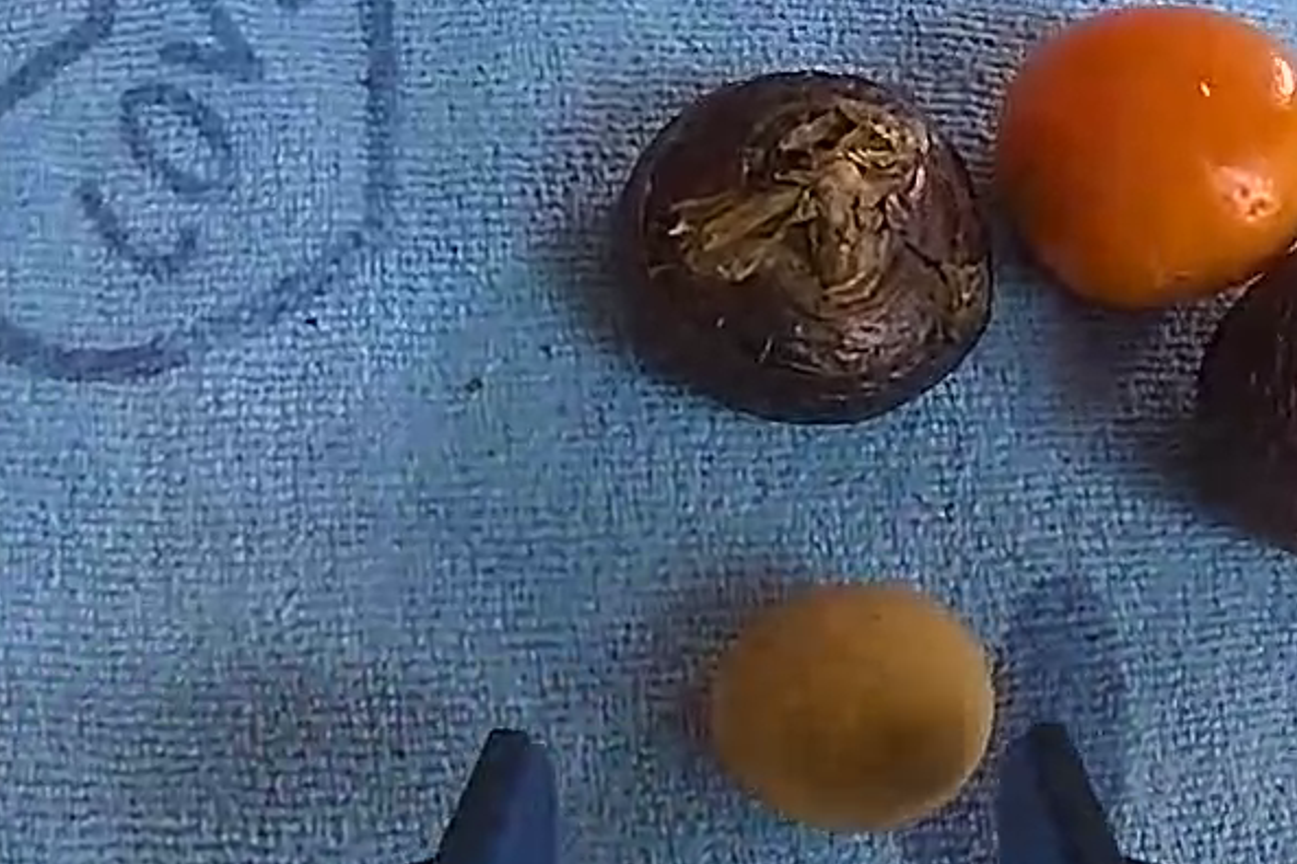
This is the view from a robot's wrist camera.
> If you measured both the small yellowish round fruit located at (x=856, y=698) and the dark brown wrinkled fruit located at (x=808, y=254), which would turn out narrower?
The small yellowish round fruit.
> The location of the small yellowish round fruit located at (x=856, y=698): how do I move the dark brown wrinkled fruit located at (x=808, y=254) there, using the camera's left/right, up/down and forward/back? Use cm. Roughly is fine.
Right: 0 centimeters / down: 4 centimeters / back: 1 centimeter.
